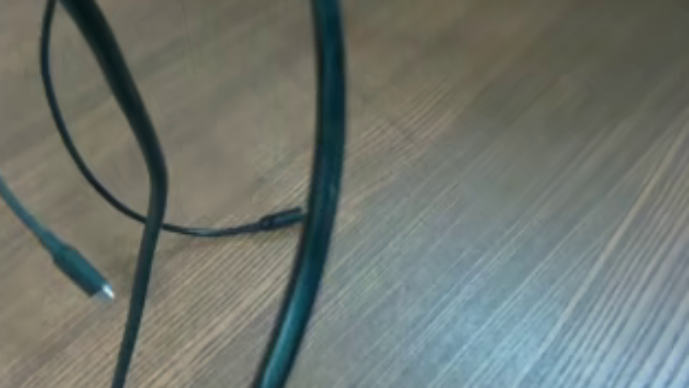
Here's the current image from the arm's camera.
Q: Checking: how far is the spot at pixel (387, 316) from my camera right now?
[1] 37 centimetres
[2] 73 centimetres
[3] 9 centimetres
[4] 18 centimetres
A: 1
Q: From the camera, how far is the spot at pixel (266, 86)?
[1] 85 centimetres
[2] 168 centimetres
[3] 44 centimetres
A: 3
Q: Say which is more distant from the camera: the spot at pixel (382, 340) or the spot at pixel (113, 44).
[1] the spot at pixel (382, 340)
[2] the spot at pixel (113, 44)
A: 2
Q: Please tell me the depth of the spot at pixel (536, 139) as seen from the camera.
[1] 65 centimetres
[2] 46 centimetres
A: 2
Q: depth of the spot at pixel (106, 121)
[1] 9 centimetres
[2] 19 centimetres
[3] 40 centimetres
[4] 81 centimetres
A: 3
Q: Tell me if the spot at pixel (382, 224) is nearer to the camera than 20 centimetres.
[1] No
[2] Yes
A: 1
